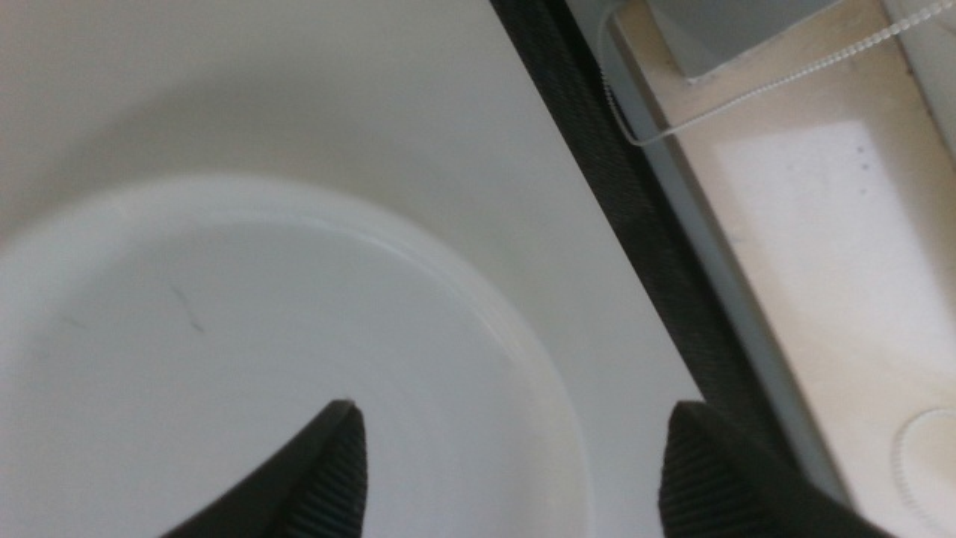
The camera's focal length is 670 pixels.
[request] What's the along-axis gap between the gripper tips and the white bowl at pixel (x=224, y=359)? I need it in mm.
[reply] 71
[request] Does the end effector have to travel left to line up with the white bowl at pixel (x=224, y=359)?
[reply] Yes.
